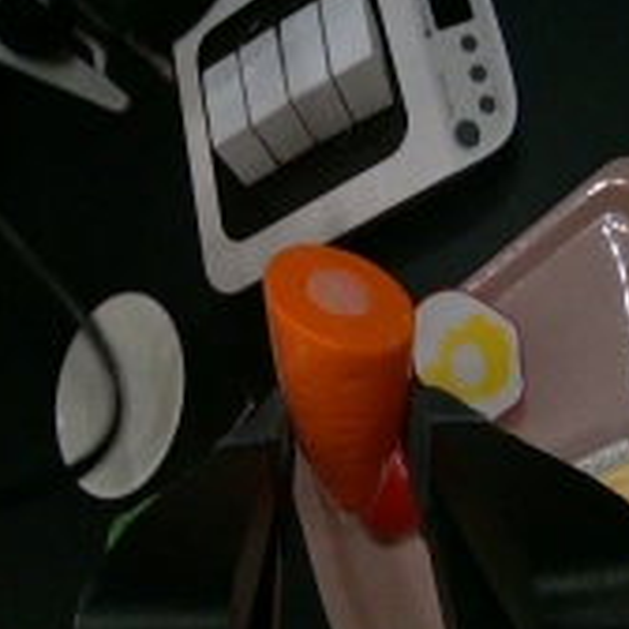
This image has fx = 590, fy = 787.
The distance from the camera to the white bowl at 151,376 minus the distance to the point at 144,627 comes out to 30.1 cm.
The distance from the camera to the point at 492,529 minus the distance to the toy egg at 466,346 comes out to -19.4 cm.
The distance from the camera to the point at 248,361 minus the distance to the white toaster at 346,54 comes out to 6.7 cm.
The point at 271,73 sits 29.8 cm from the camera.
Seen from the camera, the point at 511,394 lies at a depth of 27.3 cm.
